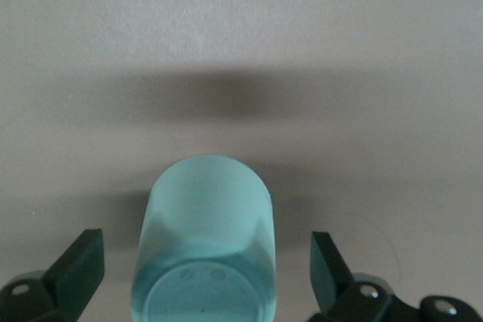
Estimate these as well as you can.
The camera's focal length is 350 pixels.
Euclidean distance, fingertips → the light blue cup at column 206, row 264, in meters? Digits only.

0.04

